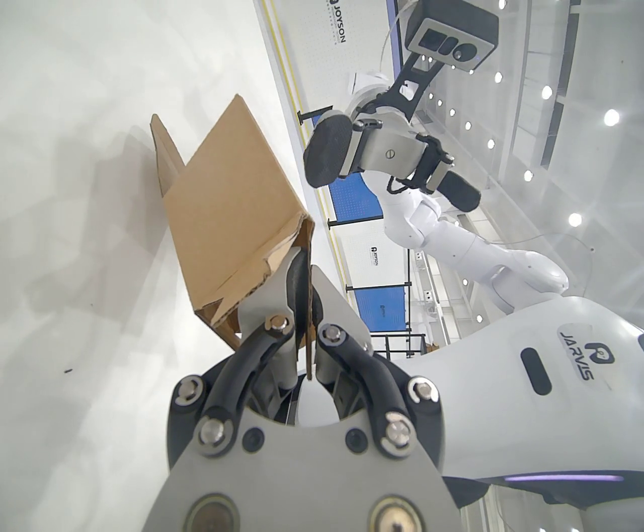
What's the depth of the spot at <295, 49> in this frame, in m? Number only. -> 2.342
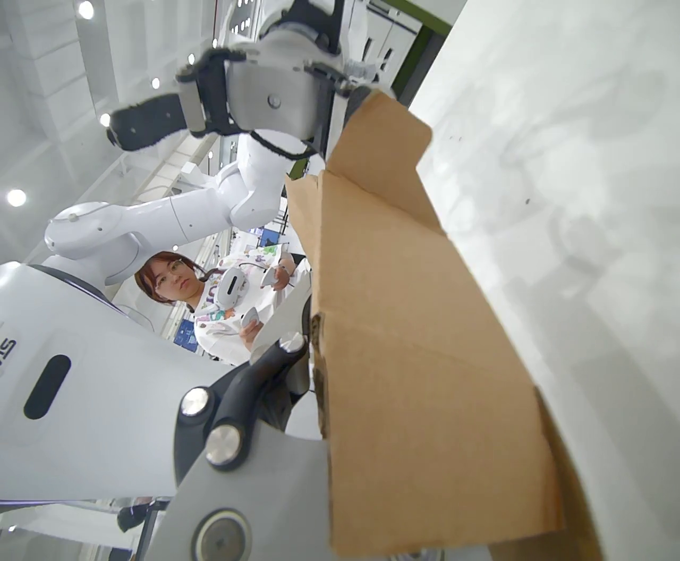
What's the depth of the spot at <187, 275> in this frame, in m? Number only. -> 0.869
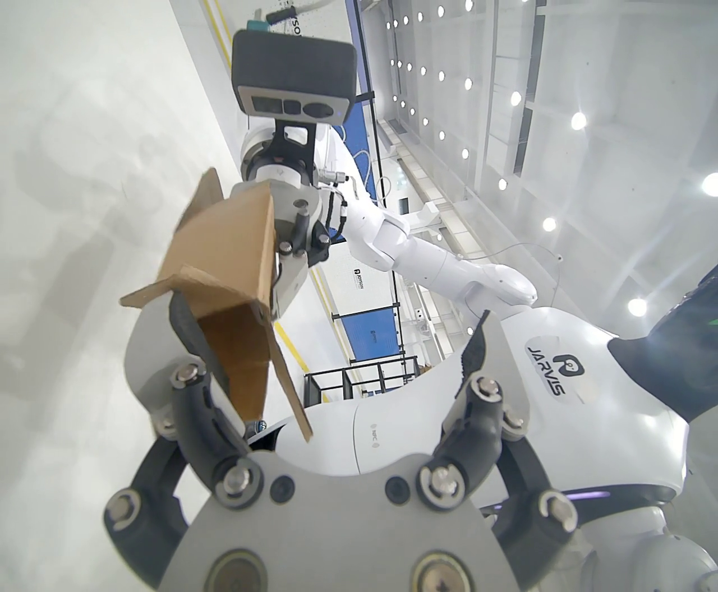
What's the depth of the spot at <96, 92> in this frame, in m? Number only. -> 0.247
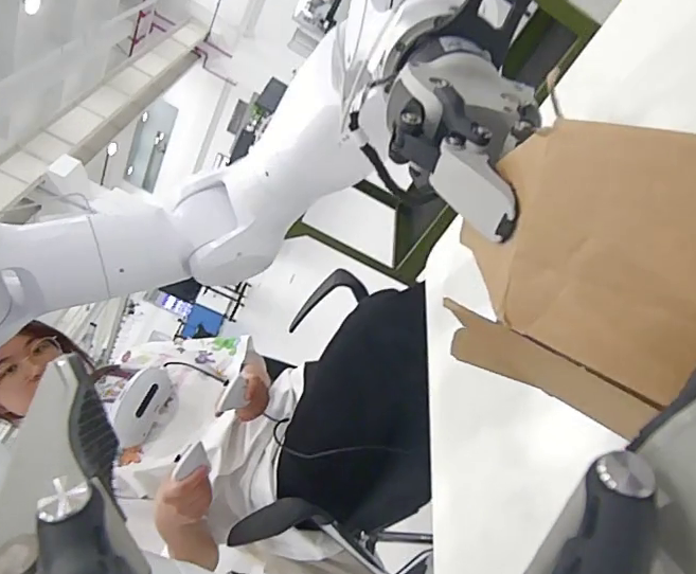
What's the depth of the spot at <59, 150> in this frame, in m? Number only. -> 5.039
